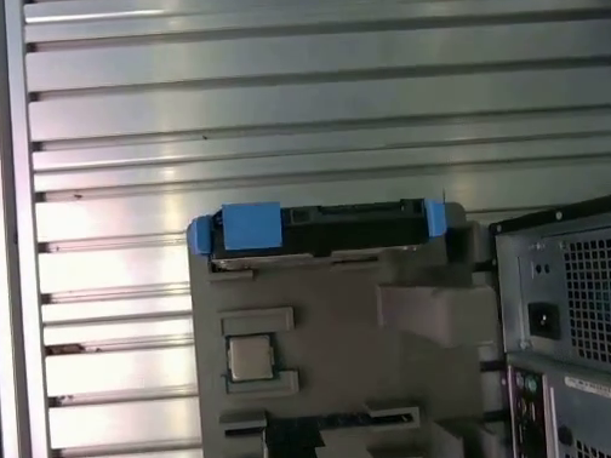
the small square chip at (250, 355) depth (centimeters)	35.6
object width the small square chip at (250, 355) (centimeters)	3.3
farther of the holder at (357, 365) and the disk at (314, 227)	holder
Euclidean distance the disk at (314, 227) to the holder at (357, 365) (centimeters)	18.0
